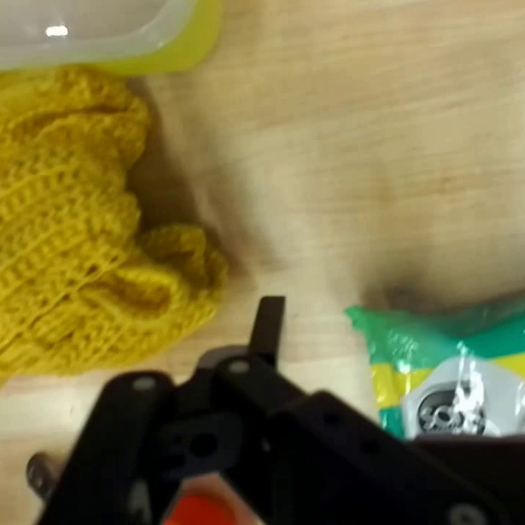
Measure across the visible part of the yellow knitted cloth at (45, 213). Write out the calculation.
True size ~ 15.1 cm
Edge pixels: (8, 76), (88, 370)
Size in pixels = sqrt((88 - 8)**2 + (370 - 76)**2) = 305 px
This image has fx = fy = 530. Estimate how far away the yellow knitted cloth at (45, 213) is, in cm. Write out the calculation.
Depth = focal length * true size / size in pixels = 530 * 15.1 / 305 = 26.2 cm
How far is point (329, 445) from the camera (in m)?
0.085
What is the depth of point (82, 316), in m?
0.249
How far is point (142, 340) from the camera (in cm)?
25.7
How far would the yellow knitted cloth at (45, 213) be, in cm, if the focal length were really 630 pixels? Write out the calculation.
Depth = focal length * true size / size in pixels = 630 * 15.1 / 305 = 31.2 cm
